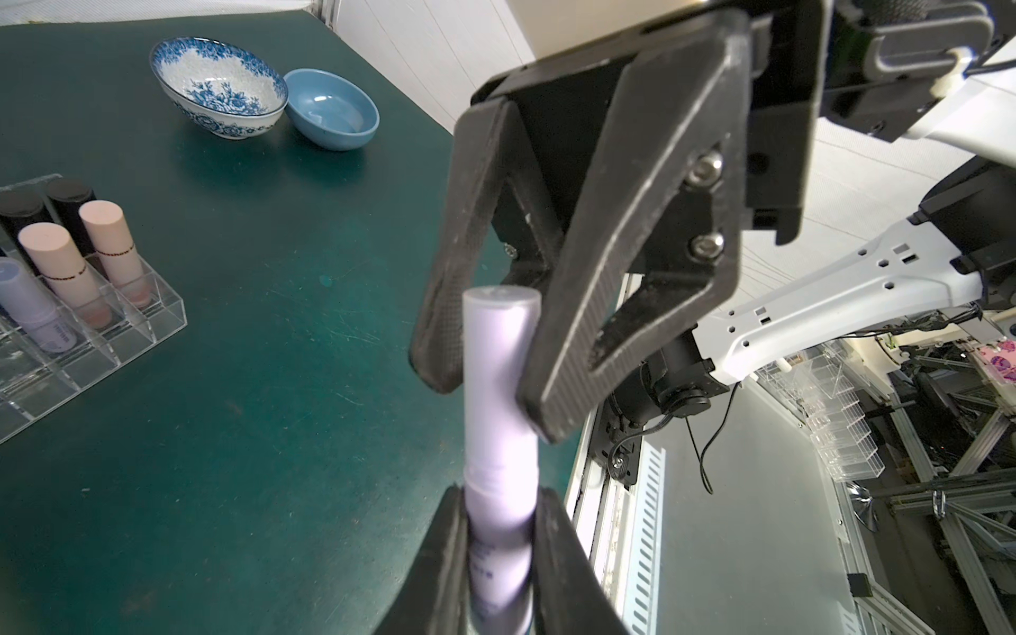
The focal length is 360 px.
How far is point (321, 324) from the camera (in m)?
0.349
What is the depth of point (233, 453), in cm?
26.6
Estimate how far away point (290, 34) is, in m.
0.548
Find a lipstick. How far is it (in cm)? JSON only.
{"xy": [498, 384], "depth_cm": 7.5}
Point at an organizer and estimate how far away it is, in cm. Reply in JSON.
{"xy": [160, 324], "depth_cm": 28.2}
